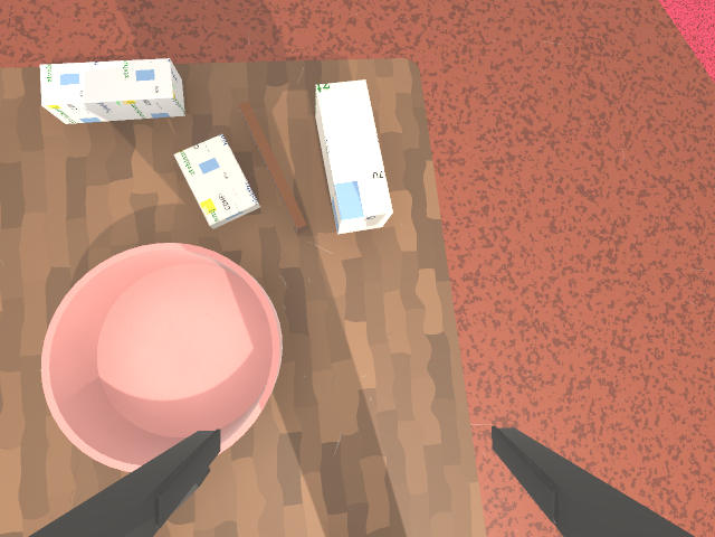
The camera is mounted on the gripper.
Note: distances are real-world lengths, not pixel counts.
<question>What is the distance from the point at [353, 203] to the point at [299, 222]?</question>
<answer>2 inches</answer>
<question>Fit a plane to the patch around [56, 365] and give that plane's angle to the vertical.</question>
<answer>0 degrees</answer>
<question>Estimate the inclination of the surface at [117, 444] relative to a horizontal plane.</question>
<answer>88 degrees</answer>
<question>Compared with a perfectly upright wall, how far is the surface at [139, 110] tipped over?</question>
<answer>0 degrees</answer>
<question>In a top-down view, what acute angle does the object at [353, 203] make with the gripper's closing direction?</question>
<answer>80 degrees</answer>
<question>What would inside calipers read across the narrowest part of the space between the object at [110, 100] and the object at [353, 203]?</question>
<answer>4 inches</answer>
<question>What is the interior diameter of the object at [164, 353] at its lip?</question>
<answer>5 inches</answer>
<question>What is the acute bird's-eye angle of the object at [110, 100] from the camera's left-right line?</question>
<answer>8 degrees</answer>
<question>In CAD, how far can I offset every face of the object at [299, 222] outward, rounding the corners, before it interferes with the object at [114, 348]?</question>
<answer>2 inches</answer>
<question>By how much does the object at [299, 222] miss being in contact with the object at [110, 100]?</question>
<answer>2 inches</answer>
